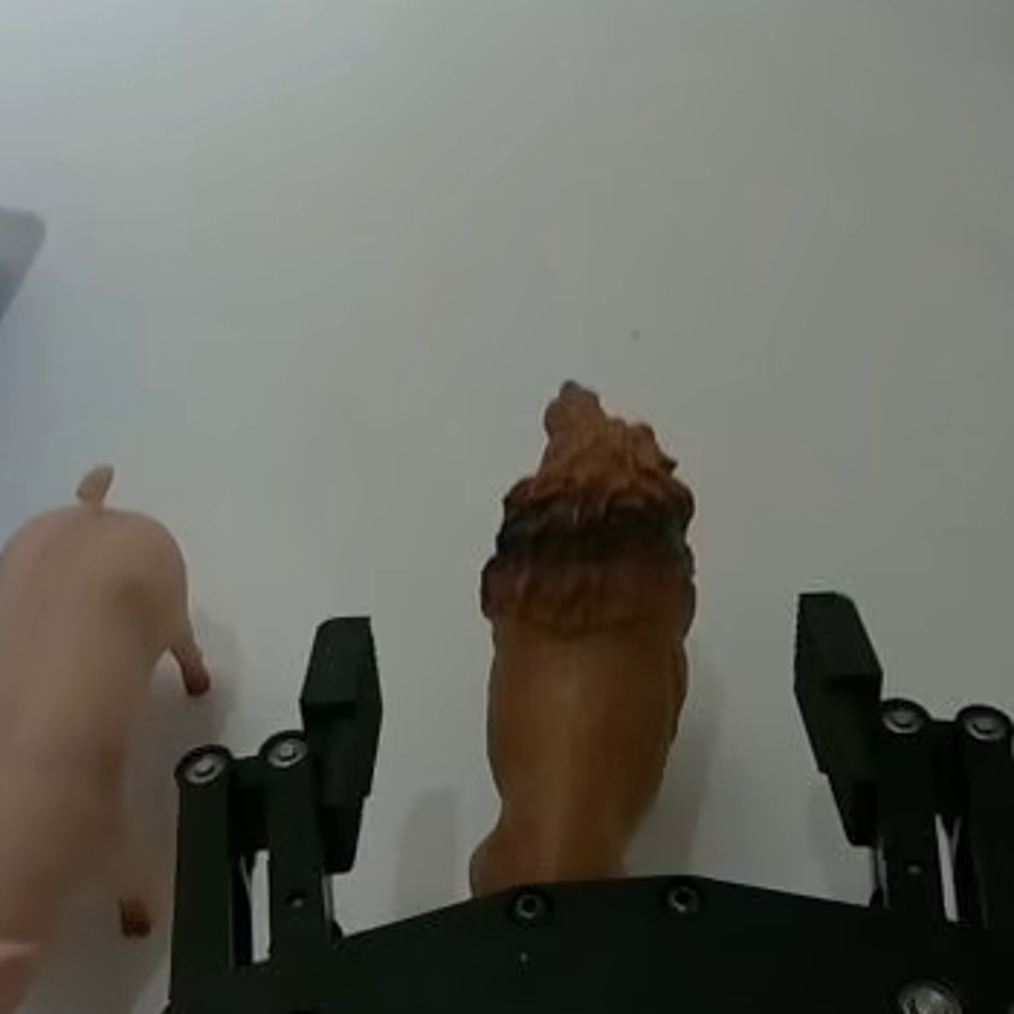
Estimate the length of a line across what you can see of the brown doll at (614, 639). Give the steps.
Physical size ≈ 2.8 cm
Edge pixels: (495, 636), (689, 642)
Size in pixels = √((689 − 495)² + (642 − 636)²) = 194 px
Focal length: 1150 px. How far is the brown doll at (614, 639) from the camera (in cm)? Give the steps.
Distance from the camera = focal length × physical size / size in pixels = 1150 × 2.8 / 194 = 16.6 cm
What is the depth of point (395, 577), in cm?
24.6
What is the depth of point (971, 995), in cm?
10.0
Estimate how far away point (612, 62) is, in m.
0.394
